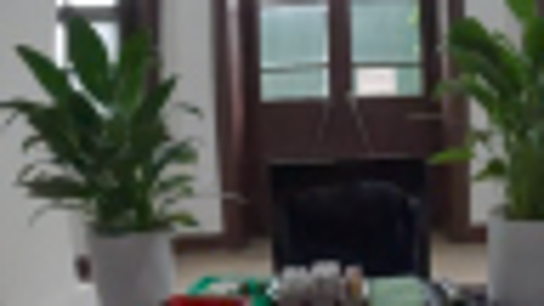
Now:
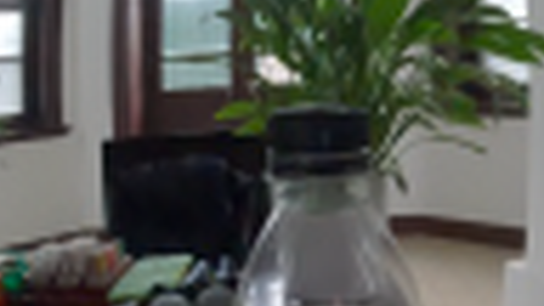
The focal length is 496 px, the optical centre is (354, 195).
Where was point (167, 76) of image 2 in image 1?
[266, 87]
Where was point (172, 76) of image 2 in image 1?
[272, 87]
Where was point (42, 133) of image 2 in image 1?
hidden
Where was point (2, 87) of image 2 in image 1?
hidden
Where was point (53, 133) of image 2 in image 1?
hidden
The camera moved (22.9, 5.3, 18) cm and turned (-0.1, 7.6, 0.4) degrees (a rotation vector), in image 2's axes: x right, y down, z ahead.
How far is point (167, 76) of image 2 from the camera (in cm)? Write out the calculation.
Match in image 1: (266, 87)
Lens distortion: too large to triangulate
Depth ≈ 357.8 cm
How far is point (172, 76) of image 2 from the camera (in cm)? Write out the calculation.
Match in image 1: (272, 87)
Lens distortion: too large to triangulate
Depth ≈ 358.3 cm
